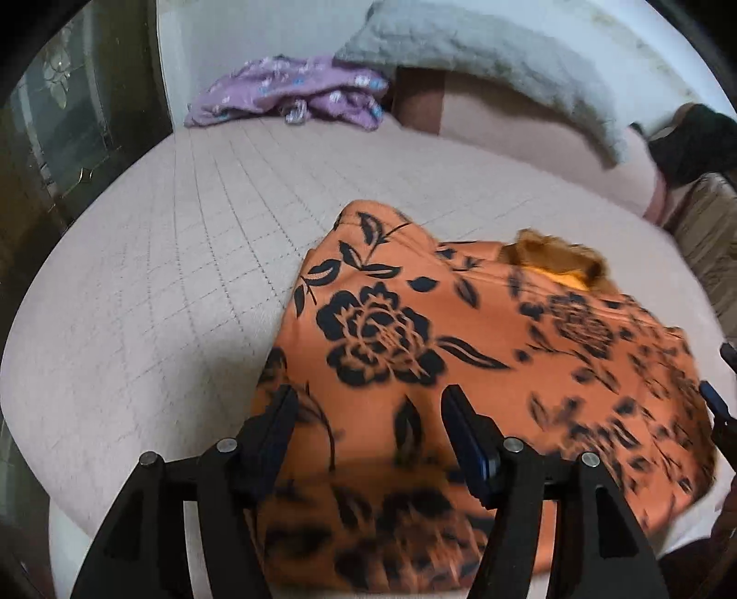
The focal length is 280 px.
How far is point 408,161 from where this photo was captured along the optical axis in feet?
1.204

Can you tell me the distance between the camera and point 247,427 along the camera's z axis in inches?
3.20

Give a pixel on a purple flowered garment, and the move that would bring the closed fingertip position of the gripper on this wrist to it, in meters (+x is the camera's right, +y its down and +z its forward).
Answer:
[295, 92], offset (-0.133, -0.454, 0.263)

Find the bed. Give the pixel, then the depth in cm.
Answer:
(161, 286), 20.1 cm

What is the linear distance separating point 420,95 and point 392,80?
92mm

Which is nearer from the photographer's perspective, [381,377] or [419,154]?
[381,377]

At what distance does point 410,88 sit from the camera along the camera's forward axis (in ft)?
1.493

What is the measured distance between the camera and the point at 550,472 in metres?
0.063

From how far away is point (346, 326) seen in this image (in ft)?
0.515

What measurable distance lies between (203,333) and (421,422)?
6.16 inches

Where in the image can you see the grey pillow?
(484, 51)

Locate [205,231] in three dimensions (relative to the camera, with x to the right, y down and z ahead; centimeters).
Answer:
(-16.4, -8.6, 24.5)

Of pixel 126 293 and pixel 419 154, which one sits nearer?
pixel 126 293

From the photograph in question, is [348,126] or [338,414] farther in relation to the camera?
[348,126]

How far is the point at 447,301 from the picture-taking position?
18.0 centimetres

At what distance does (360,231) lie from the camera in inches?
7.08

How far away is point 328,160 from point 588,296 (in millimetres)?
356

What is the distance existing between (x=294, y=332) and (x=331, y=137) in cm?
40.3

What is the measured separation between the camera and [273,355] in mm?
146

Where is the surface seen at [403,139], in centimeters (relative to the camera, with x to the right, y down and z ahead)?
(6.5, -31.4, 42.7)
